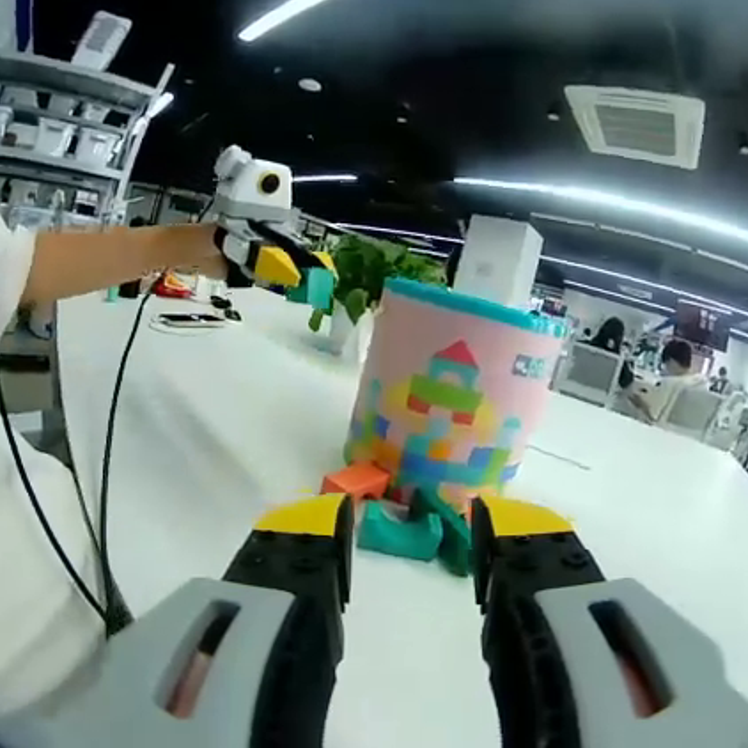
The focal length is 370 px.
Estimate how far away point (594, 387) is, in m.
2.45
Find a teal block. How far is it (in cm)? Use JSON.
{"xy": [410, 539], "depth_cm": 24.9}
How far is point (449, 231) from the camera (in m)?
5.58
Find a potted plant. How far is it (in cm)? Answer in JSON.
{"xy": [366, 261], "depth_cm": 77.2}
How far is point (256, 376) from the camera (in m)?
0.58
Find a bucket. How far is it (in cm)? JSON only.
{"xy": [452, 392], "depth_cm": 31.1}
